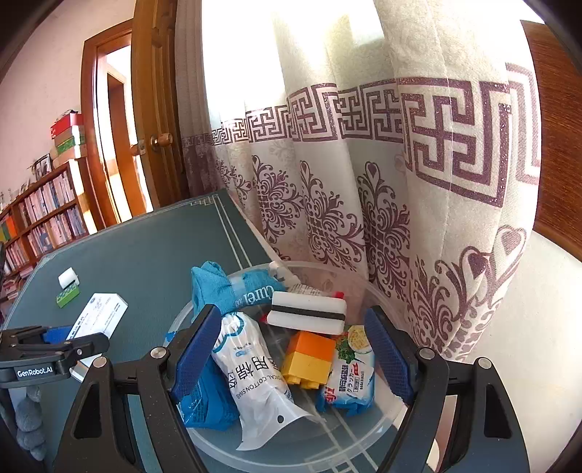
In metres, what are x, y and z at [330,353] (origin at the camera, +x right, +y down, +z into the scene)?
(0.031, 0.086, 0.163)

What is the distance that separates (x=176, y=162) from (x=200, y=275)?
2.997 ft

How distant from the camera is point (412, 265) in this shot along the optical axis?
13.2 centimetres

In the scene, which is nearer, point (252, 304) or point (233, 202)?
point (252, 304)

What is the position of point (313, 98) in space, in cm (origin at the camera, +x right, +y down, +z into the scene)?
(1.7, -11.9, 15.1)

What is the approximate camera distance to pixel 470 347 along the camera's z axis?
0.095 meters

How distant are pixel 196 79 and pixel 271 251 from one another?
97.6 centimetres

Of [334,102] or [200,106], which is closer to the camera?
[334,102]

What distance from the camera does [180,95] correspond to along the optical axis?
0.791m

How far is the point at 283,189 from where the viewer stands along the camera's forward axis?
33.2 centimetres

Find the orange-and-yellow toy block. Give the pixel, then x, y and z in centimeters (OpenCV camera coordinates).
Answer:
[309,358], at (1.4, 8.5, 15.6)

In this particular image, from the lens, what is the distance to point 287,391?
137 millimetres

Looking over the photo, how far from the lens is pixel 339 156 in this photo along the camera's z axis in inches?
6.74

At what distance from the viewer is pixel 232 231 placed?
43.1 centimetres

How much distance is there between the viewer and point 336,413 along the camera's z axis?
145 mm

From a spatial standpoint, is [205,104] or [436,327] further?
[205,104]

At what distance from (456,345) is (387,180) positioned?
132 millimetres

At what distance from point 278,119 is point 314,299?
0.247 metres
